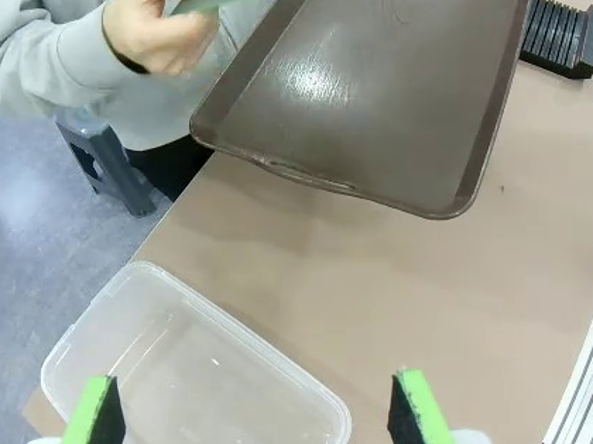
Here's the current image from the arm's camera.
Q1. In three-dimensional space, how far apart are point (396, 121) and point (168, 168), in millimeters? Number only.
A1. 450

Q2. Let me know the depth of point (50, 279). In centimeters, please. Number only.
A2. 171.9

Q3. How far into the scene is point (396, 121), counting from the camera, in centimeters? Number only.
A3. 54.3

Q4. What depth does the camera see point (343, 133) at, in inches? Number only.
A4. 21.9

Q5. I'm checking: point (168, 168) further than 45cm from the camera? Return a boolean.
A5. True

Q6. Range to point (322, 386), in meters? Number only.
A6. 0.484

